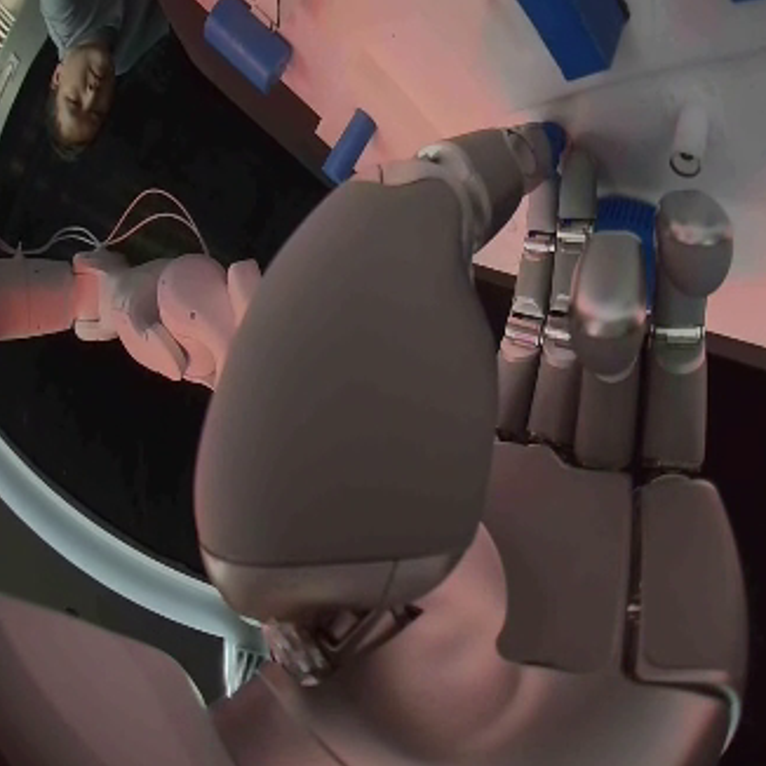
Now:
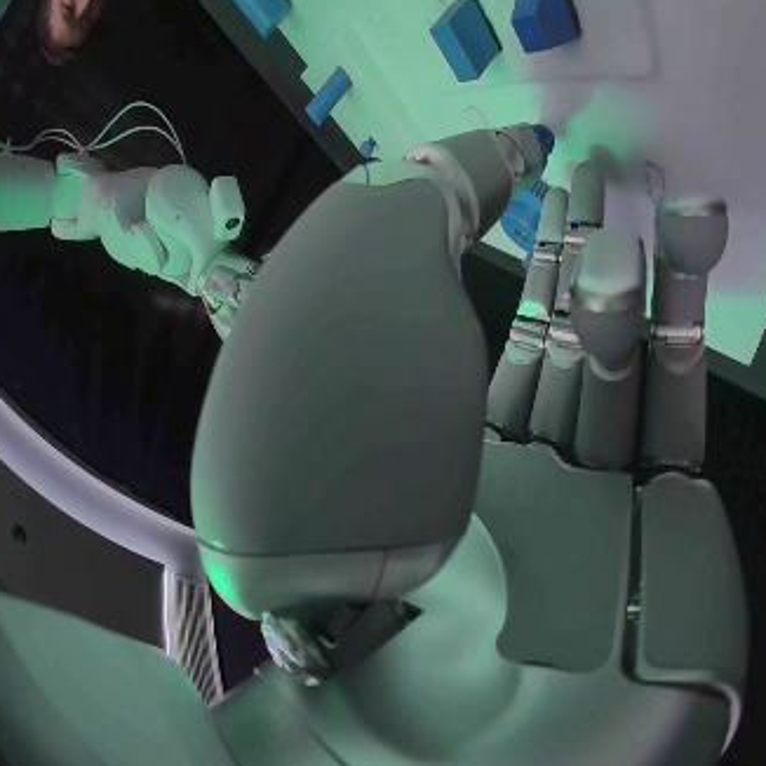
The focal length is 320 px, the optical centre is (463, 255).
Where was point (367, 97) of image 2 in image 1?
[397, 137]
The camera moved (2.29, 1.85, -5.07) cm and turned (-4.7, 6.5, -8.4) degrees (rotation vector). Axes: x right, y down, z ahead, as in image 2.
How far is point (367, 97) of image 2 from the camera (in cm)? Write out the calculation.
Match in image 1: (397, 137)
Lens distortion: too large to triangulate
Estimated depth ≈ 23.6 cm
